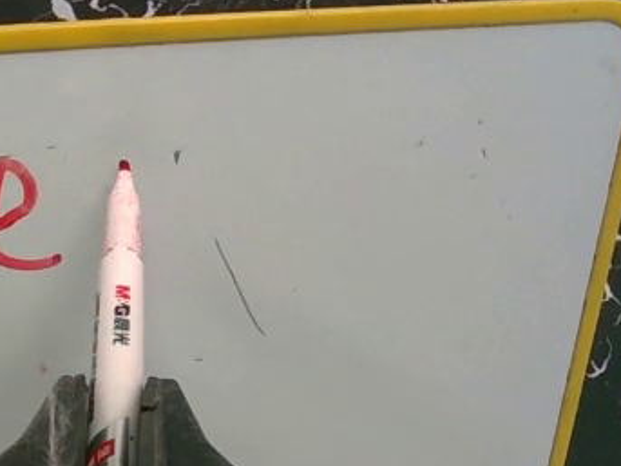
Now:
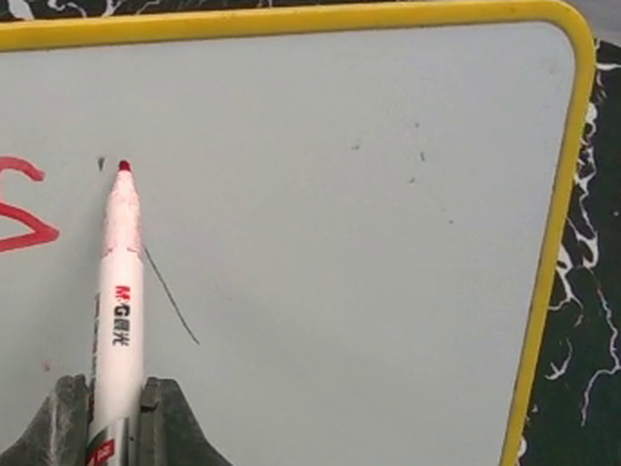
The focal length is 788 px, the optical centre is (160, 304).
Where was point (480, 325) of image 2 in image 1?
[535, 318]
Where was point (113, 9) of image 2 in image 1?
[153, 11]
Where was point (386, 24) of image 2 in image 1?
[449, 23]
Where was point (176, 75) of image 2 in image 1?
[251, 71]
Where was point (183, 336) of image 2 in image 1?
[249, 326]
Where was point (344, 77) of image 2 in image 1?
[412, 74]
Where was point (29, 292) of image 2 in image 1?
hidden
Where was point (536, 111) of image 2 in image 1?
[596, 109]
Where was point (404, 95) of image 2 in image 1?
[468, 92]
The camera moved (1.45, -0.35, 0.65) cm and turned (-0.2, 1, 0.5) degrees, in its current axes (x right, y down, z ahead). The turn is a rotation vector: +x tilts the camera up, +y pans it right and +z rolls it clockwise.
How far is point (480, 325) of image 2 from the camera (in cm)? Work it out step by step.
In image 1: (535, 318)
Lens distortion: small
Corrected for the turn = (535, 318) rotated by (0.2, -1, -0.5) degrees = (518, 312)
Parallax in x = 518 - 480 = 38 px
Pixels from centre = 518 - 160 = 358 px
Depth = (focal length * move right - pixels from centre * move ahead) / parallax = (788 * 1.45 - 358 * 0.65) / 38 = (1142.6 - 232.7) / 38 = 909.9 / 38 = 23.9 cm
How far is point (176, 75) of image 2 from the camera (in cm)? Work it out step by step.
In image 1: (251, 71)
Lens distortion: small
Corrected for the turn = (251, 71) rotated by (0.2, -1, -0.5) degrees = (235, 68)
Parallax in x = 235 - 176 = 59 px
Pixels from centre = 235 - 160 = 75 px
Depth = (focal length * move right - pixels from centre * move ahead) / parallax = (788 * 1.45 - 75 * 0.65) / 59 = (1142.6 - 48.75) / 59 = 1093.85 / 59 = 18.5 cm
